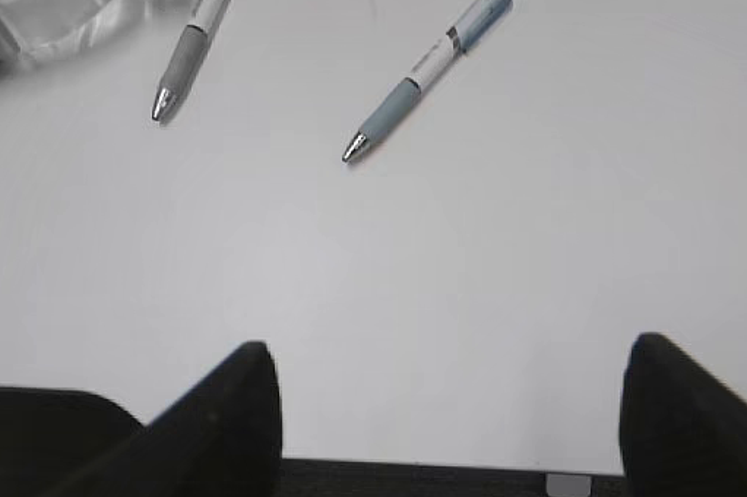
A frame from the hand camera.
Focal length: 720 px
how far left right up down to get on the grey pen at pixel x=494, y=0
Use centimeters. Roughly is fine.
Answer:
right by 3; up by 3
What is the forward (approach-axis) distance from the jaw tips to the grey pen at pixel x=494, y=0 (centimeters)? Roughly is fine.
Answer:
30
